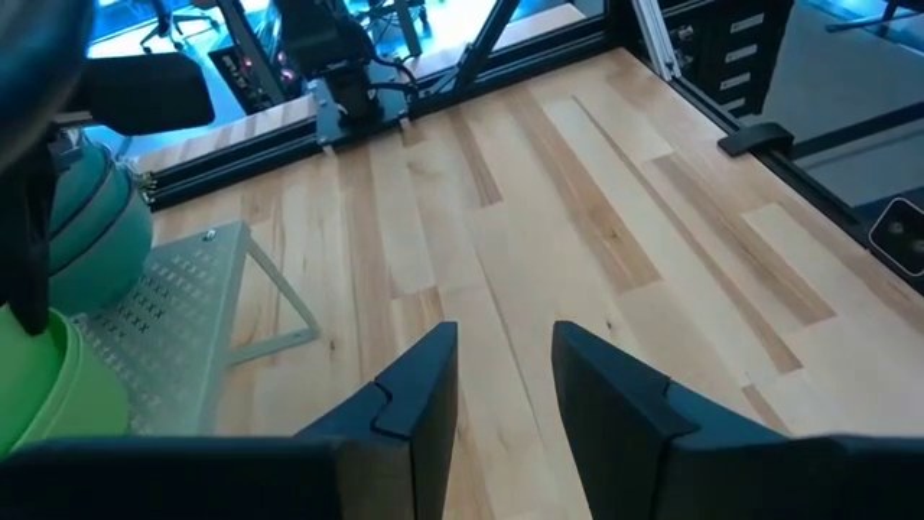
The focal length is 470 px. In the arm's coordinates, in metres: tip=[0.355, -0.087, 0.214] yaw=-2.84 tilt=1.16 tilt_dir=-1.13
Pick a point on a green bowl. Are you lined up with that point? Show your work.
Green bowl: at (31, 354)
Where the gripper would land, going straight down: below the image
Gap right in the image ≈ -0.202 m
Gap up in the image ≈ 0.044 m
Image right, in the arm's axes = (cos(yaw), sin(yaw)) = (cos(-2.84), sin(-2.84)) = (-0.955, -0.297)
Image up, in the arm's axes = (-sin(yaw), cos(yaw)) = (0.297, -0.955)
Move = gap right × image right + gap up × image up = -0.202 × (-0.955, -0.297) + 0.044 × (0.297, -0.955) = (0.206, 0.018) m
Goal = tip + move = (0.355, -0.087) + (0.206, 0.018) = (0.561, -0.069) m
Length of the move = √(0.206² + 0.018²) = 0.207 m
Lined up (within 0.02 m)? 0.207 ≥ 0.02, so no
